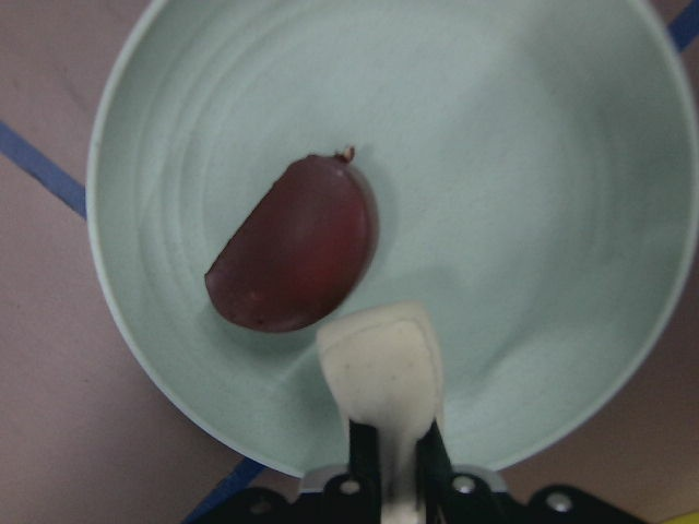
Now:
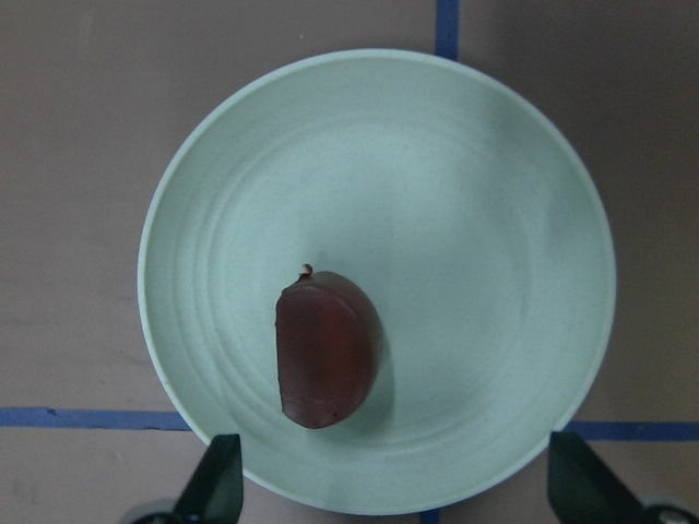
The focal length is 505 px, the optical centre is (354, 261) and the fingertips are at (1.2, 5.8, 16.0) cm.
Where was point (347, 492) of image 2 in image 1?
[200, 395]
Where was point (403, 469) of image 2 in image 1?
[269, 411]
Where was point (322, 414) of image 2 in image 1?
[247, 311]
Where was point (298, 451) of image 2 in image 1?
[180, 319]
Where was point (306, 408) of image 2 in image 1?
[233, 292]
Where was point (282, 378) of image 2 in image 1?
[234, 243]
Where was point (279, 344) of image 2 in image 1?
[260, 206]
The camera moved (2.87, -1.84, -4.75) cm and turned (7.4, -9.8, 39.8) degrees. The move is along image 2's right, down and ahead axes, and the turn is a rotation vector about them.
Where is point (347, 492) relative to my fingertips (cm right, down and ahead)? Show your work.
In image 1: (200, 395)
Lens distortion: small
Corrected for the turn = (200, 395) rotated by (-7.4, 9.8, -39.8) degrees = (424, 501)
Shift in x = 424 - 347 = 77 px
Pixels from centre = 424 - 354 = 70 px
Depth = (focal length × move right - pixels from centre × move ahead) / shift = (505 × 2.87 - 70 × (-4.75)) / 77 = (1449.35 - (-332.5)) / 77 = 1781.85 / 77 = 23.1 cm
Right of the camera = (x - centre x) × depth / focal length = (347 - 354) × 23.1 / 505 = -0.3 cm
Down from the camera = (y - centre y) × depth / focal length = (492 - 261) × 23.1 / 505 = 10.6 cm
From the fingertips = (right, down, depth) - fingertips = (-0.3, 10.6, 23.1) - (1.2, 5.8, 16.0) = (-1.5, 4.8, 7.1) cm
Between the fingers? no
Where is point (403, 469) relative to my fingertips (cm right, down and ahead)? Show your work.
In image 1: (269, 411)
Lens distortion: small
Corrected for the turn = (269, 411) rotated by (-7.4, 9.8, -39.8) degrees = (492, 473)
Shift in x = 492 - 403 = 89 px
Pixels from centre = 492 - 354 = 138 px
Depth = (focal length × move right - pixels from centre × move ahead) / shift = (505 × 2.87 - 138 × (-4.75)) / 89 = (1449.35 - (-655.5)) / 89 = 2104.85 / 89 = 23.6 cm
Right of the camera = (x - centre x) × depth / focal length = (403 - 354) × 23.6 / 505 = 2.3 cm
Down from the camera = (y - centre y) × depth / focal length = (469 - 261) × 23.6 / 505 = 9.7 cm
From the fingertips = (right, down, depth) - fingertips = (2.3, 9.7, 23.6) - (1.2, 5.8, 16.0) = (1.1, 3.9, 7.6) cm
Between the fingers? no
